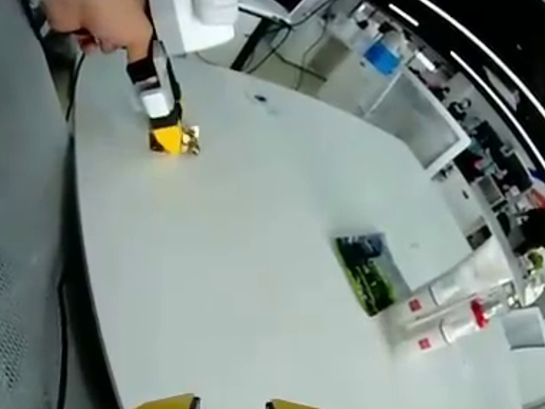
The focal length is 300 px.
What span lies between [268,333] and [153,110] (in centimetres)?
23.4

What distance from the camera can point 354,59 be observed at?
278.0 cm

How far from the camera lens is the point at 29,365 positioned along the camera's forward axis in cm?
11.1

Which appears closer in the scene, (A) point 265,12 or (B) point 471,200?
(A) point 265,12

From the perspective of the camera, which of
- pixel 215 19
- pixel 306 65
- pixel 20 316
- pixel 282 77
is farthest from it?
pixel 306 65

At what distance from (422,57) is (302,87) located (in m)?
3.811

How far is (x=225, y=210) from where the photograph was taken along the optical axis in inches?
12.58

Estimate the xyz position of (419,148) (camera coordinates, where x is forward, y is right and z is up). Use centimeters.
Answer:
(120.9, 64.7, 26.9)

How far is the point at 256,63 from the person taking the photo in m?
2.937

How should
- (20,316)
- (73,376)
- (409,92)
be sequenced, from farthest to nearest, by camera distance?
(409,92) → (73,376) → (20,316)

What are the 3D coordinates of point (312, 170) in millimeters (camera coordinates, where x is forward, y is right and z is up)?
(490, 66, 55)

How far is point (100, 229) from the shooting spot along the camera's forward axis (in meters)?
0.223

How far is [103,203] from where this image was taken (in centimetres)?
23.9

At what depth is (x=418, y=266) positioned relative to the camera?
534mm

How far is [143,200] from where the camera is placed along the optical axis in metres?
0.267

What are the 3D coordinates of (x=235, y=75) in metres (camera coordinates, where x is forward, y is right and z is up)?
(0.578, -0.066, 0.268)

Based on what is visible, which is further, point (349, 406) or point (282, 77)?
point (282, 77)

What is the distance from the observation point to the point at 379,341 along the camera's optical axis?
0.339 meters

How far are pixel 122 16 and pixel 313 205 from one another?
332 millimetres

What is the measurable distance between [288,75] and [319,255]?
3.225 meters

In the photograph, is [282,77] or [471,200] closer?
[471,200]

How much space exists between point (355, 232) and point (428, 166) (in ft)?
3.174

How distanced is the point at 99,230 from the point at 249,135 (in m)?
0.281
